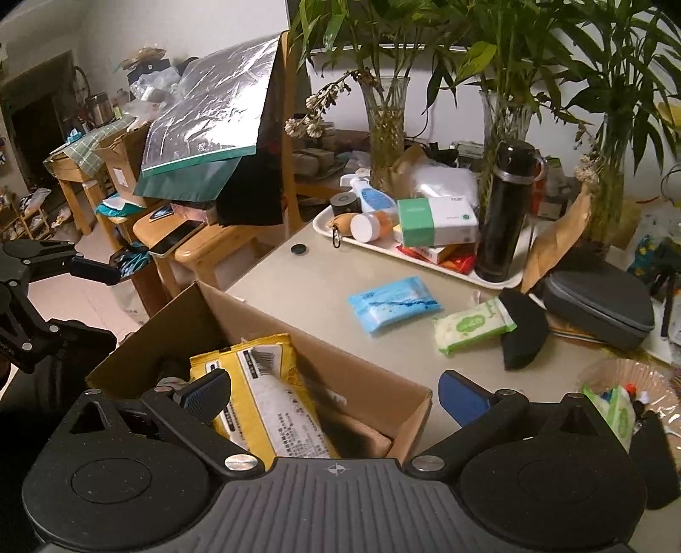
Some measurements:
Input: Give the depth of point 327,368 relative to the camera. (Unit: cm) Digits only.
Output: 26
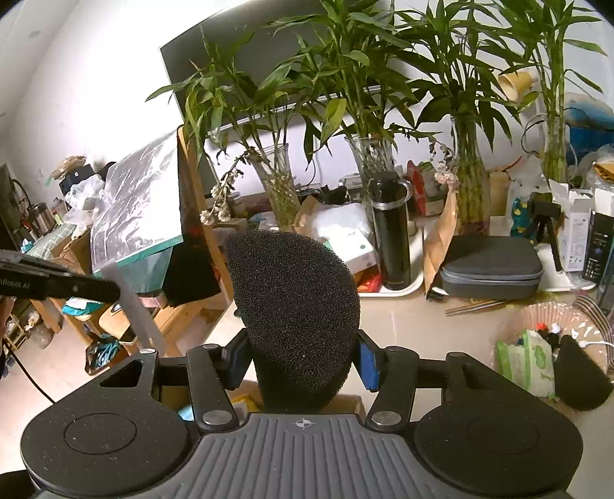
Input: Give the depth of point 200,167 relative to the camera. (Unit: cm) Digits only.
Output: 94
